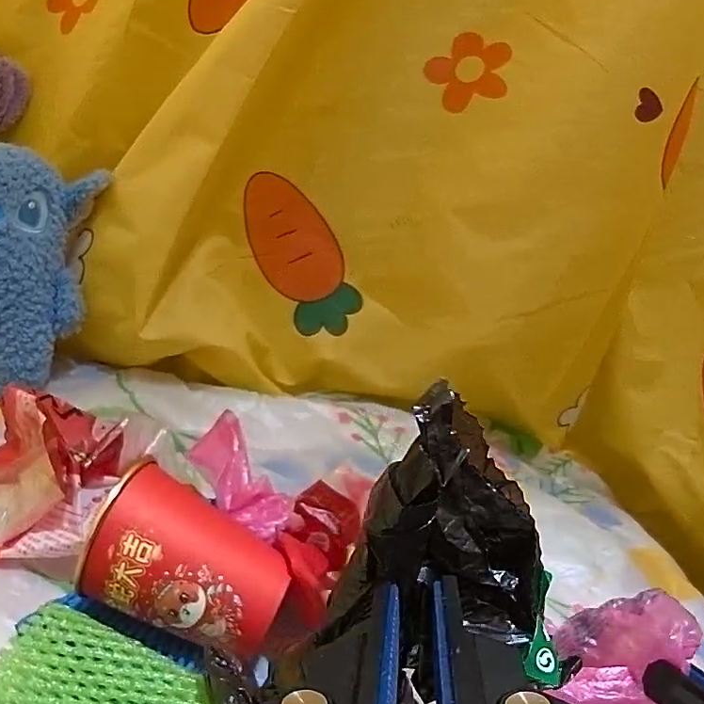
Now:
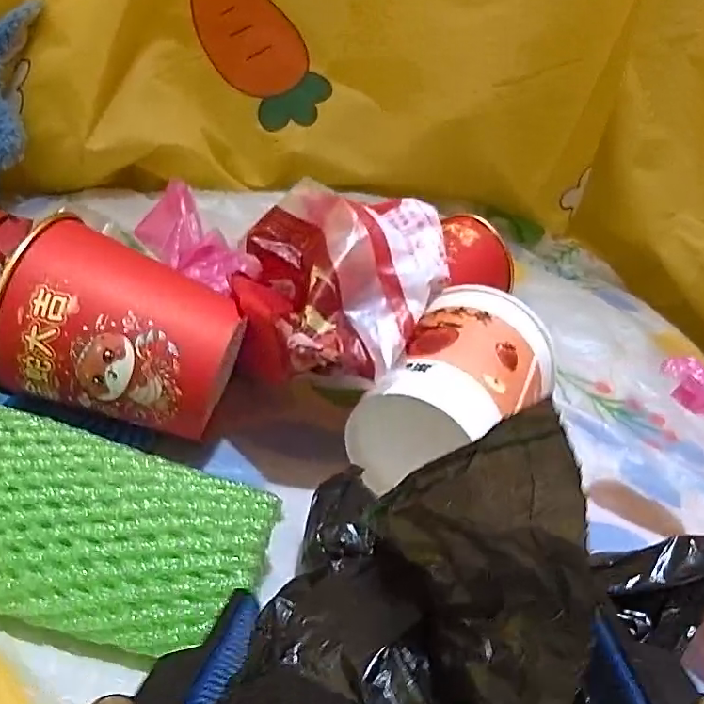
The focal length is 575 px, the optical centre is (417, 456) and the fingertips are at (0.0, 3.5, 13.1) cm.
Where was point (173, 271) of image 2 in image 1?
[229, 515]
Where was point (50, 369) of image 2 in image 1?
[132, 596]
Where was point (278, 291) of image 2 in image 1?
[314, 543]
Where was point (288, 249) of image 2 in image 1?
[328, 516]
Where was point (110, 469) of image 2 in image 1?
[193, 698]
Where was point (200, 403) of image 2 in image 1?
[254, 640]
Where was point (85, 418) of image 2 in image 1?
[157, 636]
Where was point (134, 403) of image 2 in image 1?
[201, 633]
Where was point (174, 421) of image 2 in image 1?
[233, 650]
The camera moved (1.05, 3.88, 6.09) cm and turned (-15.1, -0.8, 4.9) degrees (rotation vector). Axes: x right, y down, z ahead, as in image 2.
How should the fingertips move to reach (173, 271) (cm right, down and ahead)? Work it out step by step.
Same point in image 1: (229, 515)
Lens distortion: too large to triangulate
Estimated depth ≈ 18.5 cm
Right of the camera ≈ -8.7 cm
Down from the camera ≈ -6.6 cm
Offset = (right, down, depth) − fingertips = (-8.7, -6.6, 18.5) − (0.0, 3.5, 13.1) = (-8.7, -10.1, 5.4) cm
Between the fingers? no
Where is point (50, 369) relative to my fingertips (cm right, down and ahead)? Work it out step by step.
Same point in image 1: (132, 596)
Lens distortion: too large to triangulate
Estimated depth ≈ 16.1 cm
Right of the camera ≈ -12.2 cm
Down from the camera ≈ -2.9 cm
Offset = (right, down, depth) − fingertips = (-12.2, -2.9, 16.1) − (0.0, 3.5, 13.1) = (-12.2, -6.4, 3.0) cm
Between the fingers? no
